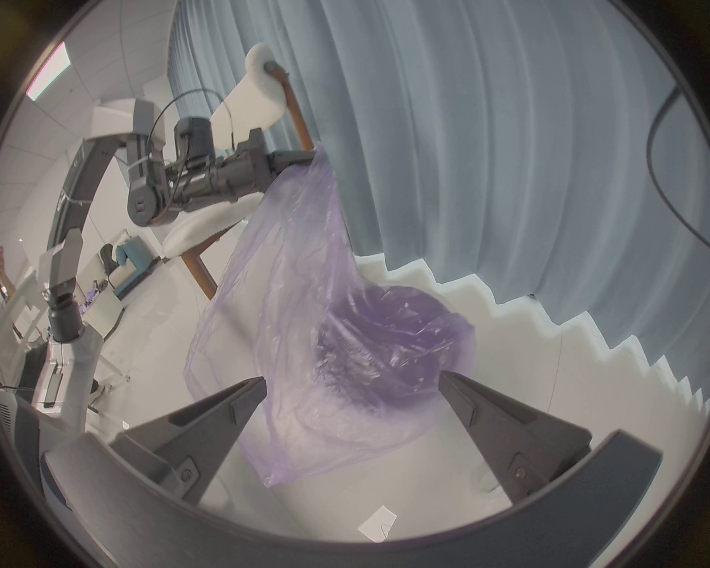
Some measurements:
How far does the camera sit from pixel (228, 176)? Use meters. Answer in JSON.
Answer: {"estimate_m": 0.194}
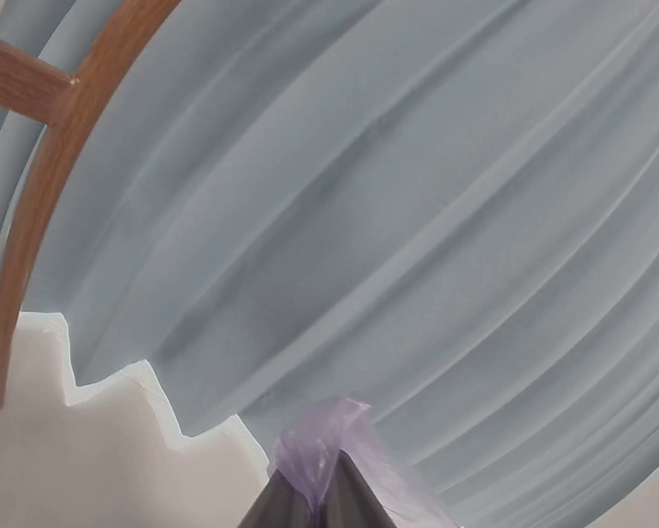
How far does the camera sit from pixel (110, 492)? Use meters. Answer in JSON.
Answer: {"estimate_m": 0.279}
